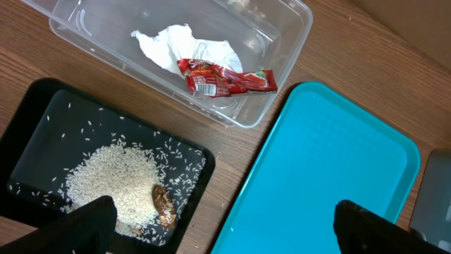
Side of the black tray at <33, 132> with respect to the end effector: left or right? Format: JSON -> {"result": "left"}
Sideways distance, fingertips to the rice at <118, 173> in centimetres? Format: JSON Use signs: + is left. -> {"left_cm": 16.5}
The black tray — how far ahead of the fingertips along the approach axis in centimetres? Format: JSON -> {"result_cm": 21.8}
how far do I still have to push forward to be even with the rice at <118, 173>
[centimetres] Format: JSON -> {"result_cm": 21.0}
